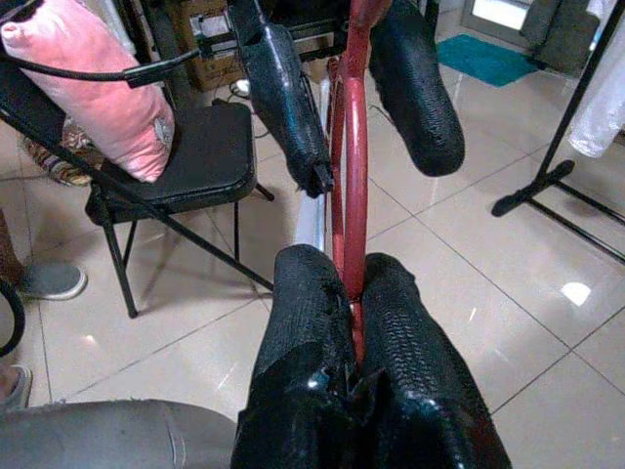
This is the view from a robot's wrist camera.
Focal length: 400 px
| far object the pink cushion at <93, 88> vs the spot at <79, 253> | the spot at <79, 253> |
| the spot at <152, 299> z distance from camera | 1.041 m |
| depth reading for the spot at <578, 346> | 0.885 m |
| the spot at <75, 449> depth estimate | 0.221 m |
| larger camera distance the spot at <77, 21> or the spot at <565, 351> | the spot at <565, 351> |
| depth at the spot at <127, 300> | 0.961 m |
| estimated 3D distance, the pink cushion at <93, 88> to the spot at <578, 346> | 1.144 m |
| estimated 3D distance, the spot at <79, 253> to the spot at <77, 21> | 0.712 m |
